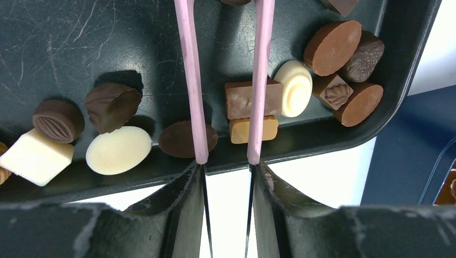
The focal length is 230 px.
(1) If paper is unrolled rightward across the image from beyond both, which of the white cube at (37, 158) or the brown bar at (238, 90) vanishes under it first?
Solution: the white cube
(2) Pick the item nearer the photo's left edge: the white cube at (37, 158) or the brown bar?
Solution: the white cube
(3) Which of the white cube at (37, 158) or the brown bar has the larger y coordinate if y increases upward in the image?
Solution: the brown bar
